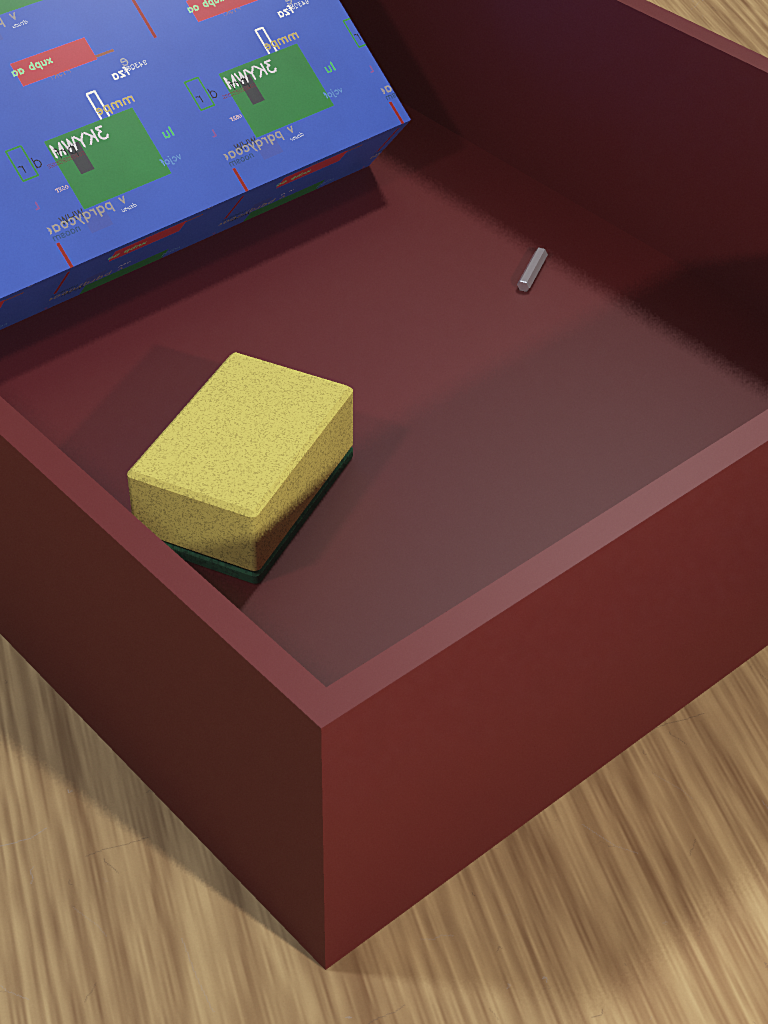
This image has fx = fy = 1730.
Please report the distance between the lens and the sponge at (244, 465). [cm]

68.2

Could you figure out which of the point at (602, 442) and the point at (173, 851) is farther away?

point at (602, 442)

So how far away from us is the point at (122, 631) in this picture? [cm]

56.7

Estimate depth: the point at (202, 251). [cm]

86.1

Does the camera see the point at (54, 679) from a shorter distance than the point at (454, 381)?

Yes

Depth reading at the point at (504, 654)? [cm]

53.0

